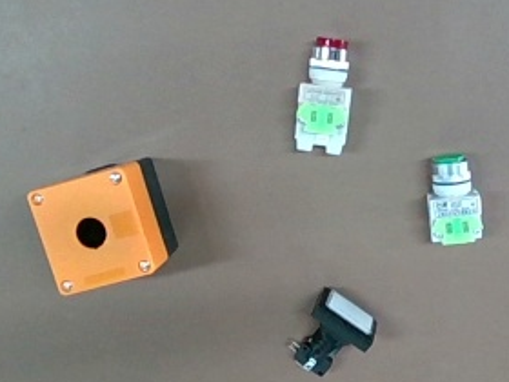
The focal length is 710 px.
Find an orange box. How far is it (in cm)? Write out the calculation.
Location: (102, 222)
Opposite edges: (44, 246), (165, 208)
Apparent span = √((165 - 44)² + (246 - 208)²) = 127 px
Physical span ≈ 8.7 cm
Depth = focal length × physical span / apparent span = 710 × 8.7 / 127 = 48.6 cm
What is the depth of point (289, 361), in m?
0.56
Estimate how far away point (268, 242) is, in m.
0.55
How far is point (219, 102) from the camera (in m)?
0.53
